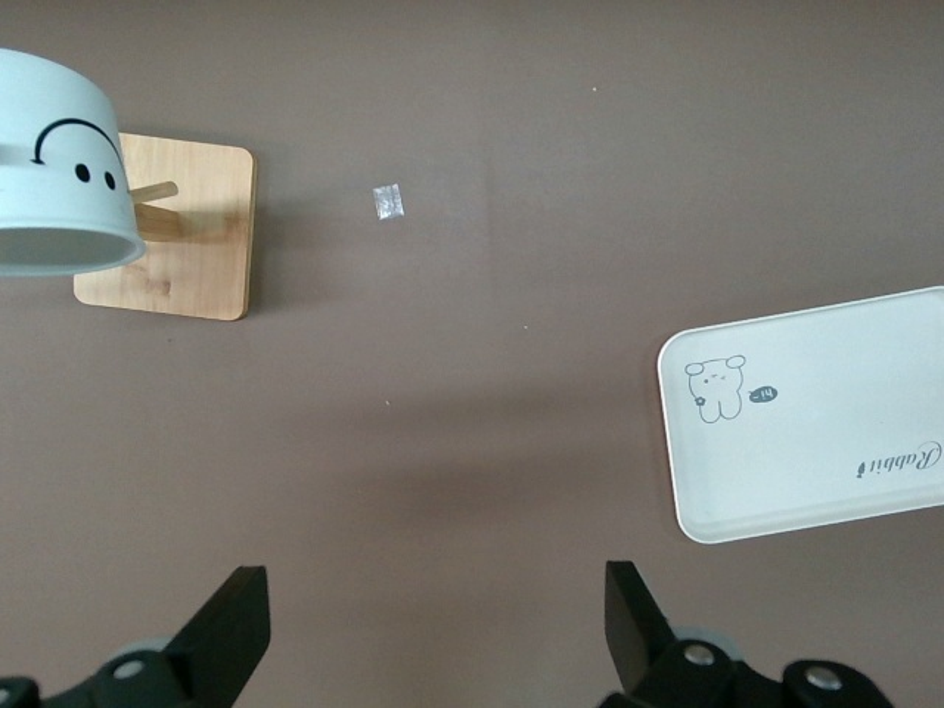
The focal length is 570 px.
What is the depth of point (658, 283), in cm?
54.8
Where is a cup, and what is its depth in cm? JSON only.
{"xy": [52, 164], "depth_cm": 26.5}
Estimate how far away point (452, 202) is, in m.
0.538
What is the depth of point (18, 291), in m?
0.548
